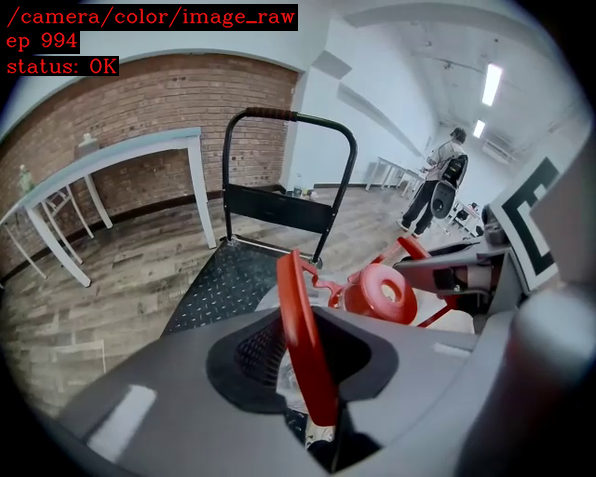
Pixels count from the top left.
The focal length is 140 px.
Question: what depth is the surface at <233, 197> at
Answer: 564 mm

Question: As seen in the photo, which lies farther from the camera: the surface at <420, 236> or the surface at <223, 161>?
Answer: the surface at <420, 236>

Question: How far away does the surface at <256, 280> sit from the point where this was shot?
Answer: 624 mm

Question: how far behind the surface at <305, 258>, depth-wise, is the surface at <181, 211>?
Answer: 382 mm

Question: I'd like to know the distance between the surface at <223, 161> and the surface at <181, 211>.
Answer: 1069 mm

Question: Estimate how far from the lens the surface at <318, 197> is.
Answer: 1865 mm

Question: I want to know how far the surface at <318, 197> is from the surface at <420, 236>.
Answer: 1668 mm

